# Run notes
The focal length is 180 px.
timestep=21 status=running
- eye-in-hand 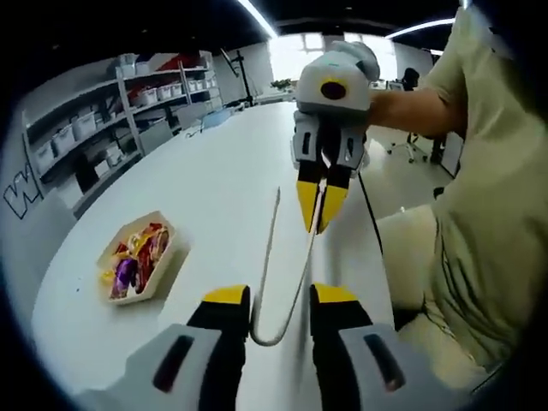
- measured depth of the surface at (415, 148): 183cm
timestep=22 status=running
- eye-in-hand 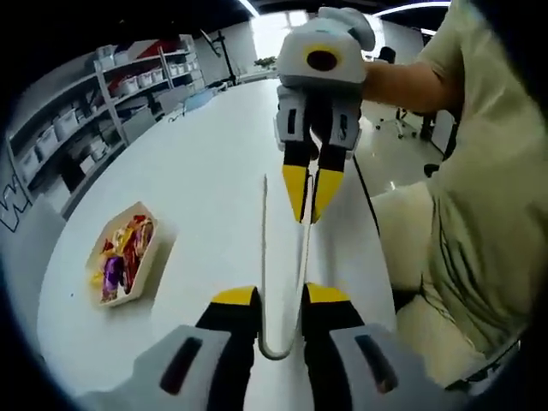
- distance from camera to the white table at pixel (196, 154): 42cm
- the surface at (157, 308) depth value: 16cm
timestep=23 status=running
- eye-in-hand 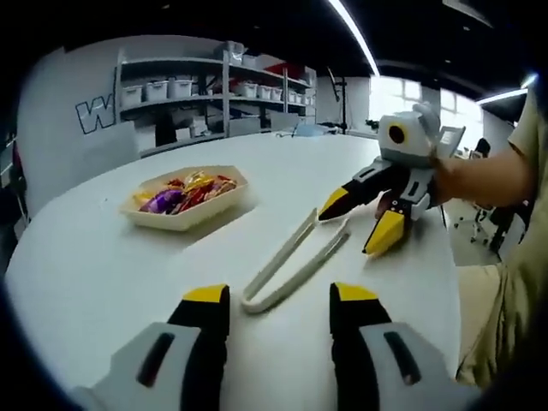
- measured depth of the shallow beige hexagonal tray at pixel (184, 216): 17cm
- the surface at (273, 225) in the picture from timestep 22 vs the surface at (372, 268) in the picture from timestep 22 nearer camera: the surface at (372, 268) in the picture from timestep 22
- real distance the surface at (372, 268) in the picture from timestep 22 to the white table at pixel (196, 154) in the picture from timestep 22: 44cm
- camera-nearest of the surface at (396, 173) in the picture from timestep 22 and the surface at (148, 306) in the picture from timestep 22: the surface at (148, 306) in the picture from timestep 22
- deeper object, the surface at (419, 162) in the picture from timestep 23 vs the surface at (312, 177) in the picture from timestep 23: the surface at (312, 177) in the picture from timestep 23
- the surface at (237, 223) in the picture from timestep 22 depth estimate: 23cm
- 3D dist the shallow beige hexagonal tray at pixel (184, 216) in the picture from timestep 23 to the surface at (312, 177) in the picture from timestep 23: 27cm
